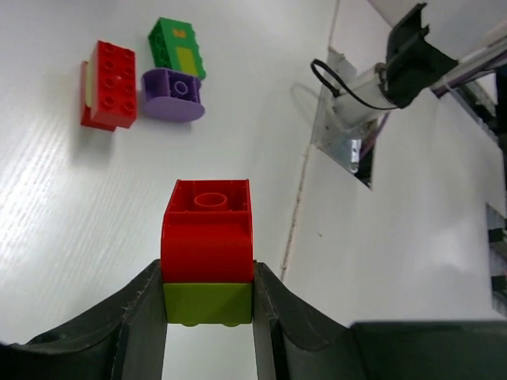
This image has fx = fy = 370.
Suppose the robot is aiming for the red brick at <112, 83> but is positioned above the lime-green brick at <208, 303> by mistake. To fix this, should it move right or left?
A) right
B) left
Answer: B
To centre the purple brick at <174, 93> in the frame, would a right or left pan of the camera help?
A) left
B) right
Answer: A
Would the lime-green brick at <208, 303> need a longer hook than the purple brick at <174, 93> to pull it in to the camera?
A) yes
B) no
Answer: B
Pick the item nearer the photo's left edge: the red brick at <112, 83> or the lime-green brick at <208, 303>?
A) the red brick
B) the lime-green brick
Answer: A
